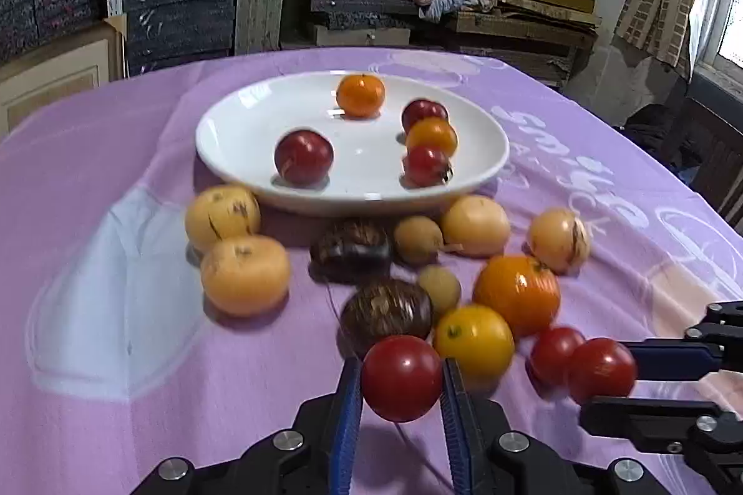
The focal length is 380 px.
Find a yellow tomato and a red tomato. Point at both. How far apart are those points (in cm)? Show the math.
Yellow tomato: pixel (474, 343), depth ≈ 15.3 cm
Red tomato: pixel (401, 386), depth ≈ 10.7 cm
Gap in the image plane ≈ 3.0 cm
Depth gap = 15.3 − 10.7 = 4.6 cm
Straight-line distance = √(gap in the image plane² + depth gap²) = √(3.0² + 4.6²) = 5.5 cm
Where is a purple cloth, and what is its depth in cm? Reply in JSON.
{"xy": [87, 408], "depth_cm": 12.3}
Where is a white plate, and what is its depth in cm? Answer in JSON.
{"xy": [251, 127], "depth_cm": 31.0}
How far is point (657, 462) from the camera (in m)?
0.15
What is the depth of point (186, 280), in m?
0.20
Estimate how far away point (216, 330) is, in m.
0.18
